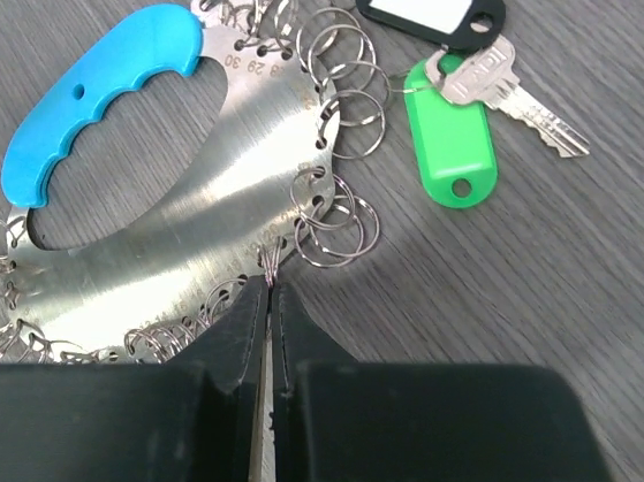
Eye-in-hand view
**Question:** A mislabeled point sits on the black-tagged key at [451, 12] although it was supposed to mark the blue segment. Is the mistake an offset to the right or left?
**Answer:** right

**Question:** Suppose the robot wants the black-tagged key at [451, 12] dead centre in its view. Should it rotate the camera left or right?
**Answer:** right

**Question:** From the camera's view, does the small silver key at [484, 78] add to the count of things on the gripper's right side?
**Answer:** yes

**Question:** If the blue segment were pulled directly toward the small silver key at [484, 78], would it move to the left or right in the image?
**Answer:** right

